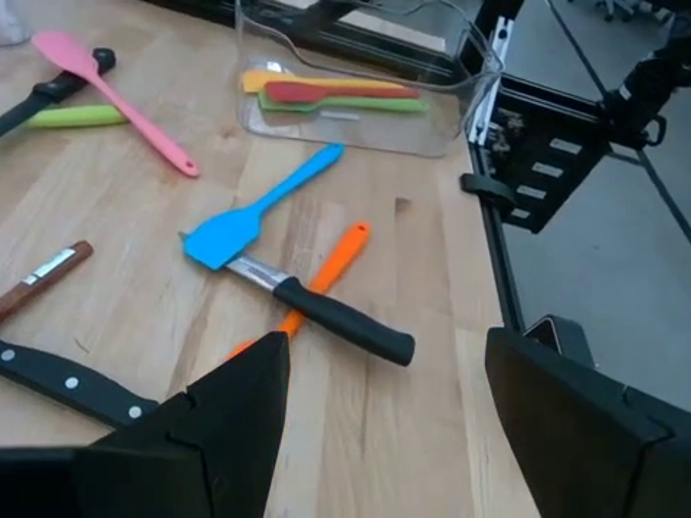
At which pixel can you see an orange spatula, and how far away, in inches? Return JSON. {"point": [336, 262], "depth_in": 14.0}
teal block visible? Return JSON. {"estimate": false}
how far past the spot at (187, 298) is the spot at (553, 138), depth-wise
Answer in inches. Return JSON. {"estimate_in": 13.6}
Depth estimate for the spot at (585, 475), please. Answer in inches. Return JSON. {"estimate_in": 2.7}
